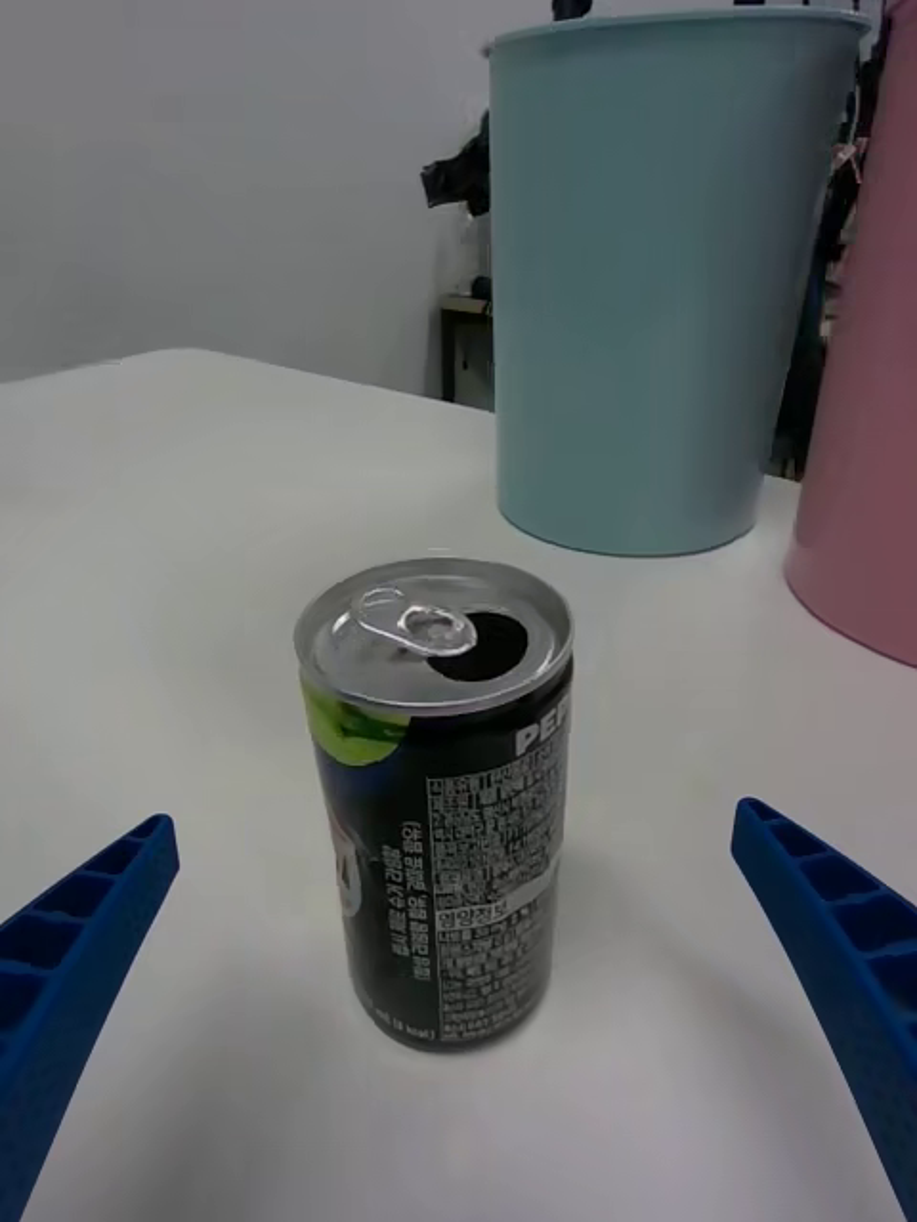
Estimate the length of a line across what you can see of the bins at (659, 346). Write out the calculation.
Real span: about 21.9 cm
Endpoints: (649, 556), (676, 14)
Span in pixels = sqrt((676 - 649)^2 + (556 - 14)^2) = 543 px
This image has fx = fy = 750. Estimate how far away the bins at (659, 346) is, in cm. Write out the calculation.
Depth = focal length * real span / span in pixels = 750 * 21.9 / 543 = 30.2 cm
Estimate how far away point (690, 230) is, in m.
0.30
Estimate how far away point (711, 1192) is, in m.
0.15
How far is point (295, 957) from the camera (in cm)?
19.6
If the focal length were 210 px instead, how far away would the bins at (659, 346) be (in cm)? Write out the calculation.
Depth = focal length * real span / span in pixels = 210 * 21.9 / 543 = 8.5 cm
